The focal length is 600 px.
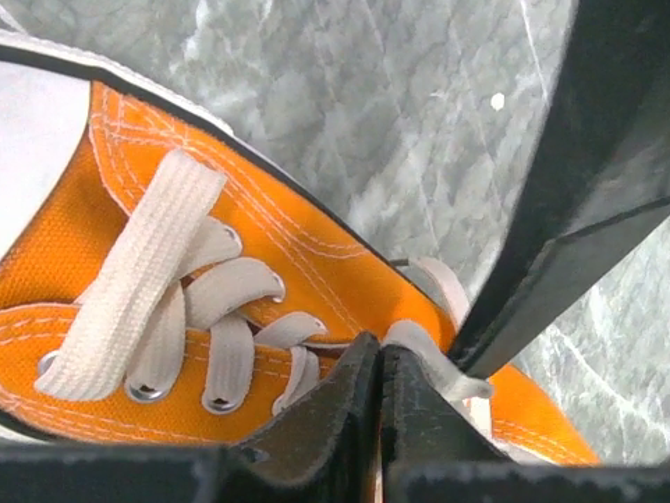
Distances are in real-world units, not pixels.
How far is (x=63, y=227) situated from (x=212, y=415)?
0.052 meters

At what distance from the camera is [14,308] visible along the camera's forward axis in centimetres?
12.2

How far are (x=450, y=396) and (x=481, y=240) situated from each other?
11.0 cm

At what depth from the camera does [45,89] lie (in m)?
0.130

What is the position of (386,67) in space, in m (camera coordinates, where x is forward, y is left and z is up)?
(0.212, -0.019, 0.064)

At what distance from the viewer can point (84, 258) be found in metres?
0.129

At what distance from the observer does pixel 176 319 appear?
131mm

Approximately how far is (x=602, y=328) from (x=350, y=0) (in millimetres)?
184

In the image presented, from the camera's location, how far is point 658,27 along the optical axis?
74 mm

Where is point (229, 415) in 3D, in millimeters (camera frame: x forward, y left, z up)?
(142, 24, -38)

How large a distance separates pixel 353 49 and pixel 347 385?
0.439ft

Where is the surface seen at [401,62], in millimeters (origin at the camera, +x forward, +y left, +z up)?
(214, -24, 67)

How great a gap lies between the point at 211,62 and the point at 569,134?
0.402ft

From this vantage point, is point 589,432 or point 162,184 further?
point 589,432

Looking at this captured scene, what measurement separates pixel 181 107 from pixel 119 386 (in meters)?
0.067

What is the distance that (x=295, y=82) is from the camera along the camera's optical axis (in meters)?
0.196

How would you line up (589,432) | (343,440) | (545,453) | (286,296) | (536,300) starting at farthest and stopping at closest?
(589,432), (545,453), (286,296), (536,300), (343,440)

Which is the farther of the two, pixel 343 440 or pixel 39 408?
pixel 39 408

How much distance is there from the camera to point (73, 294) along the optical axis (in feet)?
0.421

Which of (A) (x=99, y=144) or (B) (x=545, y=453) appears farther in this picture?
(B) (x=545, y=453)

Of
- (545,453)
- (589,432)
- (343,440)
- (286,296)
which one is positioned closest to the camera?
(343,440)

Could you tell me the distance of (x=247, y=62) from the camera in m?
0.189

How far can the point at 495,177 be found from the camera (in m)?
0.237
